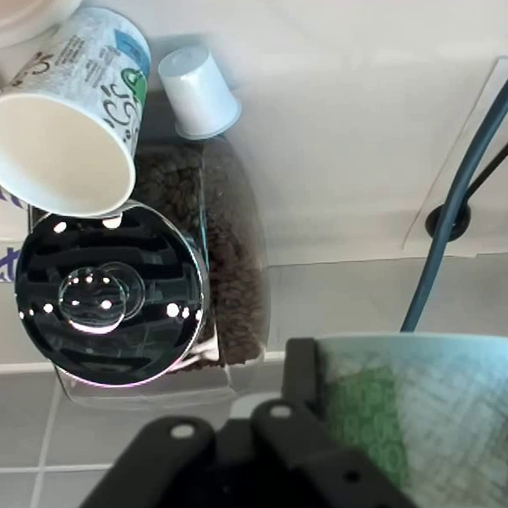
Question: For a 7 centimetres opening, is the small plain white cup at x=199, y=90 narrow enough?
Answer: yes

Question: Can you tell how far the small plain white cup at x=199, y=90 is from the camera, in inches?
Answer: I'd estimate 16.2 inches.

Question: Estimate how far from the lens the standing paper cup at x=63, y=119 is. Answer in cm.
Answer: About 34.2 centimetres from the camera.

